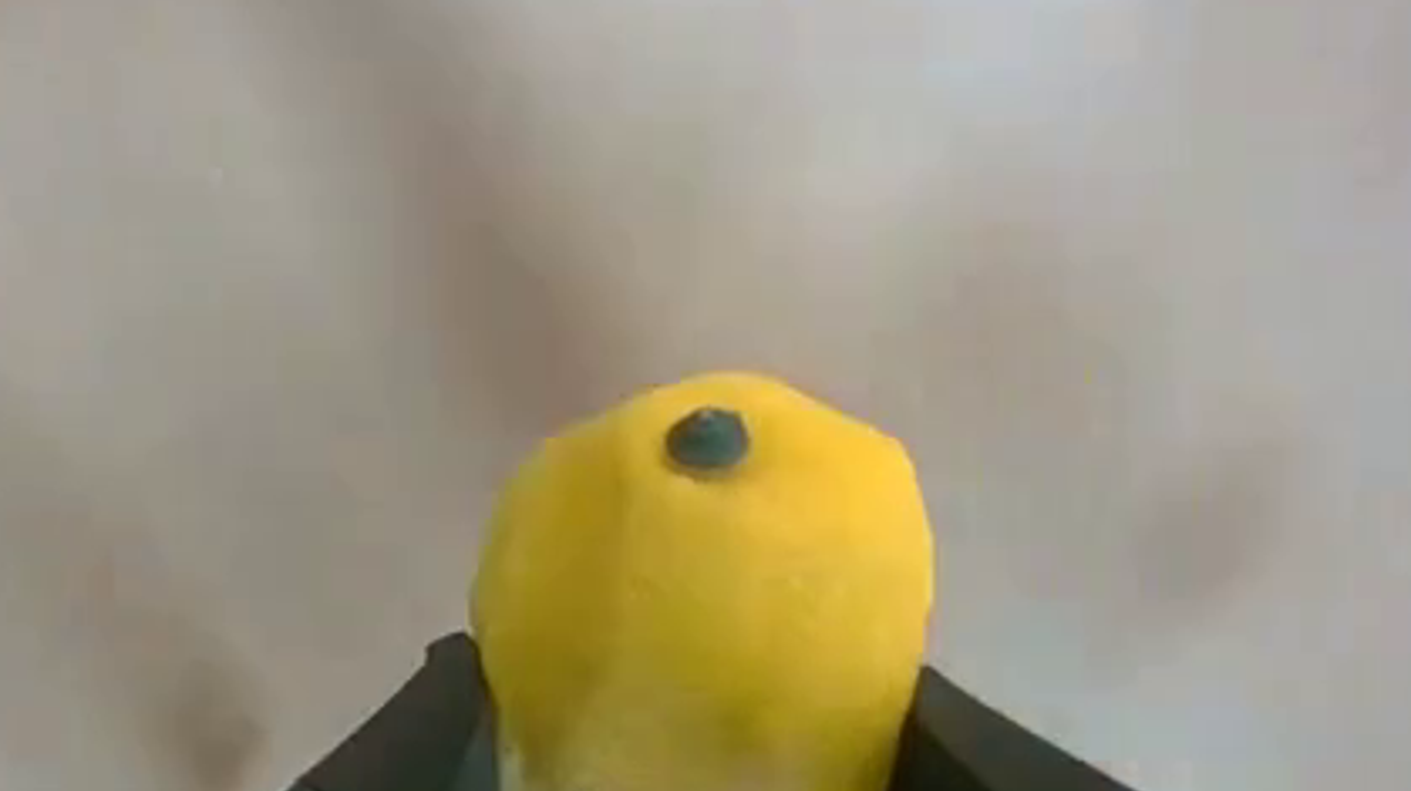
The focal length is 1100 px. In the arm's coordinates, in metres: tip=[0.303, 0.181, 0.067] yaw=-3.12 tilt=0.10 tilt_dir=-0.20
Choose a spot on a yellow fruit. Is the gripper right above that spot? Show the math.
Yellow fruit: pixel (708, 570)
Where the gripper would land: (713, 699)
Error right in the picture ≈ -0.002 m
Error up in the picture ≈ 0.019 m
Picture right, in the arm's axes = (cos(yaw), sin(yaw)) = (cos(-3.12), sin(-3.12)) = (-1.000, -0.022)
Picture up, in the arm's axes = (-sin(yaw), cos(yaw)) = (0.022, -1.000)
Move = error right * picture right + error up * picture up = -0.002 * (-1.000, -0.022) + 0.019 * (0.022, -1.000) = (0.002, -0.019) m
New position = tip + move = (0.303, 0.181) + (0.002, -0.019) = (0.305, 0.162) m
Length of the move = sqrt(0.002^2 + (-0.019)^2) = 0.019 m
Lined up (within 0.02 m)? 0.019 < 0.02, so yes
